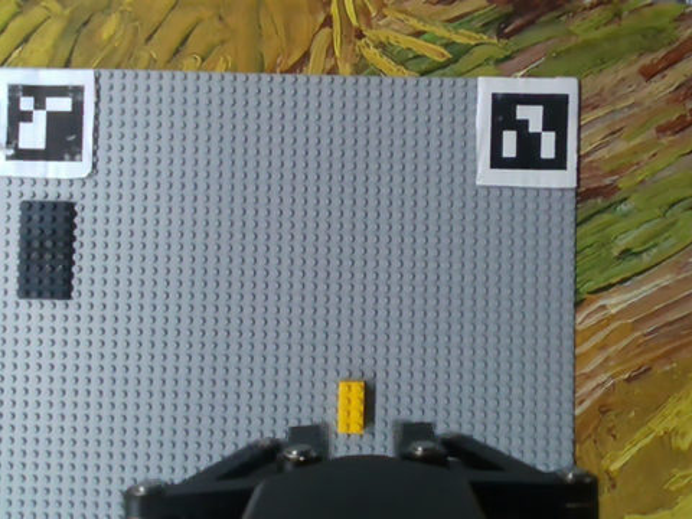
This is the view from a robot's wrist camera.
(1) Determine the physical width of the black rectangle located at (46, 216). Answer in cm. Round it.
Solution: Approx. 3 cm.
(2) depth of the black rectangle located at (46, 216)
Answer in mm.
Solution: Approx. 419 mm.
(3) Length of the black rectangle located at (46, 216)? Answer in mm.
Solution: Approx. 62 mm.
